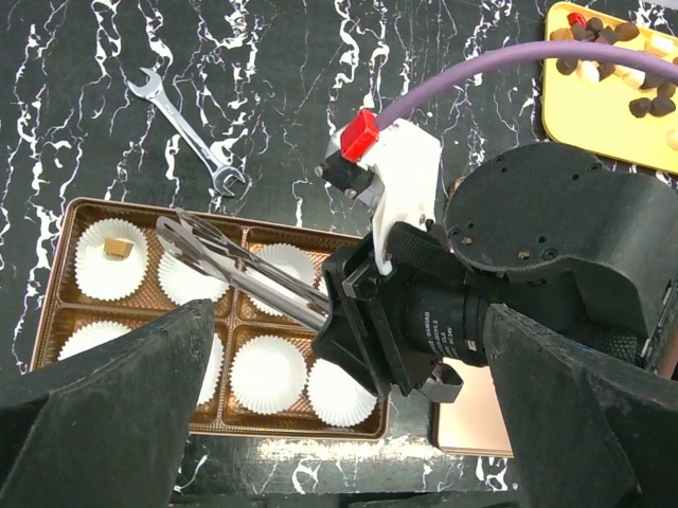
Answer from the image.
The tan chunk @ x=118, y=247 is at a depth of 449 mm.
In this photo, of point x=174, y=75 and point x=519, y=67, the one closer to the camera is point x=174, y=75.
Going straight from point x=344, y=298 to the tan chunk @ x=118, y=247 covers 300 mm.
